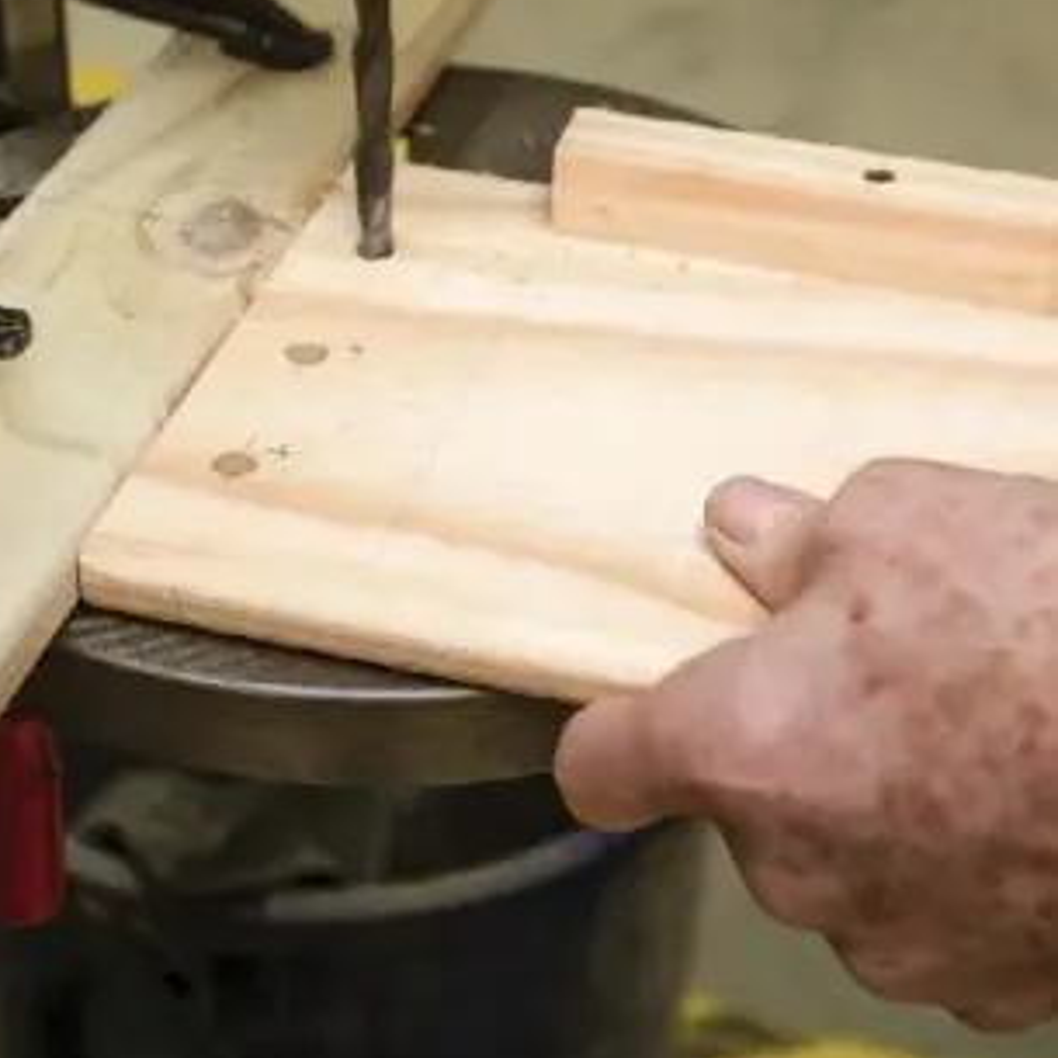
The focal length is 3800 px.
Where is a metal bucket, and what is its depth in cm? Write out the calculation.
Location: (383, 966)
Opposite edges: (29, 1007), (688, 931)
Span in pixels = sqrt((688 - 29)^2 + (1007 - 931)^2) = 663 px
True span: about 24.9 cm
Distance from the camera = focal length * true span / span in pixels = 3800 * 24.9 / 663 = 142.7 cm
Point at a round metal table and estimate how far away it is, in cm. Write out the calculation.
Location: (303, 688)
Opposite edges: (241, 771), (567, 84)
Span in pixels = sqrt((567 - 241)^2 + (771 - 84)^2) = 760 px
True span: about 20.4 cm
Distance from the camera = focal length * true span / span in pixels = 3800 * 20.4 / 760 = 102.0 cm
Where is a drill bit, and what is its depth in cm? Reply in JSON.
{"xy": [372, 109], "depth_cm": 111.5}
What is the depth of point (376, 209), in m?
1.13
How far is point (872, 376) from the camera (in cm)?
108.1
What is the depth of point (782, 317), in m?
1.10
